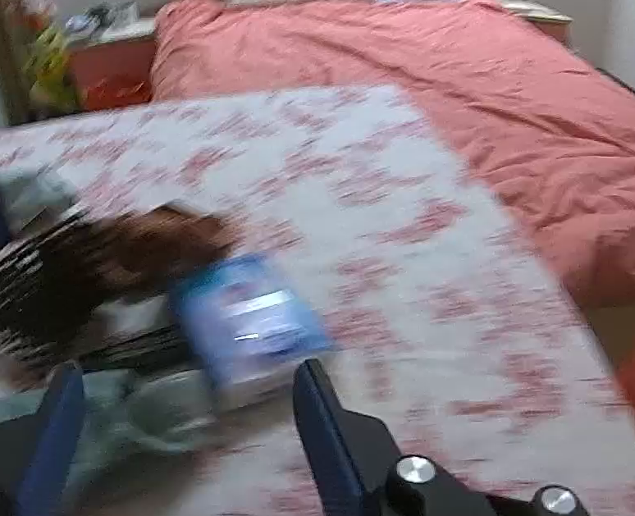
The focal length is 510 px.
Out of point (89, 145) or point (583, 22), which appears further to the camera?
point (583, 22)

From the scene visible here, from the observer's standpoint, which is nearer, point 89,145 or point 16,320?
point 16,320

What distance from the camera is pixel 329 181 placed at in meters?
0.344

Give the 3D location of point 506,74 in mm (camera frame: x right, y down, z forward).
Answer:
(568, -510, 1318)

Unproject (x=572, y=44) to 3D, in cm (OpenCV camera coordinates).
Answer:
(162.2, -123.5, 259.3)

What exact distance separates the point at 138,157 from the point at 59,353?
20.4 cm

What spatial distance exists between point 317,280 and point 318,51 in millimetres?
1352

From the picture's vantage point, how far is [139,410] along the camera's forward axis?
0.168 metres

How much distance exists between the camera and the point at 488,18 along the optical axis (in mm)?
1794

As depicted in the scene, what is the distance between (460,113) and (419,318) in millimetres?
954

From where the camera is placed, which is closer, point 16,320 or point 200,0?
point 16,320

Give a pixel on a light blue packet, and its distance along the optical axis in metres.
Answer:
[250, 326], 0.210 metres

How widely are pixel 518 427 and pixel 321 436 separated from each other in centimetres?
13.9

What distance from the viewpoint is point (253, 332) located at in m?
0.207

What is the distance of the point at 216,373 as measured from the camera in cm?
19.0

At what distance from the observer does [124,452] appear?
15.8 cm

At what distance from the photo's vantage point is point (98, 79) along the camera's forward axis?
1.925m

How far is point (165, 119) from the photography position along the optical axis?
43.3cm
